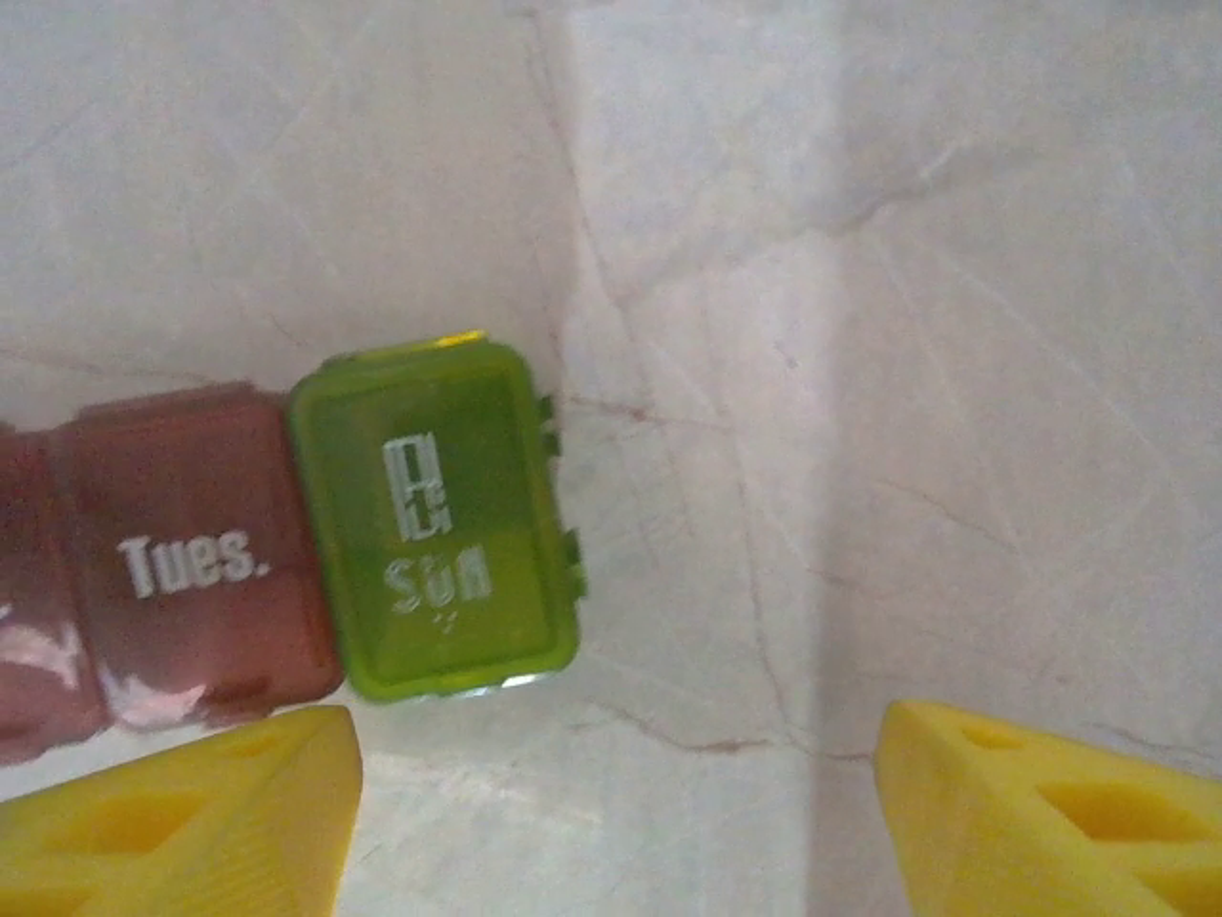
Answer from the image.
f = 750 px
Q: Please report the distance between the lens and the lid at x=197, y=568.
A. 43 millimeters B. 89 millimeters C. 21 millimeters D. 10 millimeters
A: B. 89 millimeters
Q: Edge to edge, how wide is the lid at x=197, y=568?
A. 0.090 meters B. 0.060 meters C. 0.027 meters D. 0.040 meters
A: C. 0.027 meters
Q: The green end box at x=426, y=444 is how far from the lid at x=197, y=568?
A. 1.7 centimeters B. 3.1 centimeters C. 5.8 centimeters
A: B. 3.1 centimeters
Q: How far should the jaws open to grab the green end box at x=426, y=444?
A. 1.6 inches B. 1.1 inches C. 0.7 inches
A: B. 1.1 inches
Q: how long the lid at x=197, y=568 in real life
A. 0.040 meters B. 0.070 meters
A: A. 0.040 meters
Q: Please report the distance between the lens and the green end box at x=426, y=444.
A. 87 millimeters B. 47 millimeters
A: A. 87 millimeters
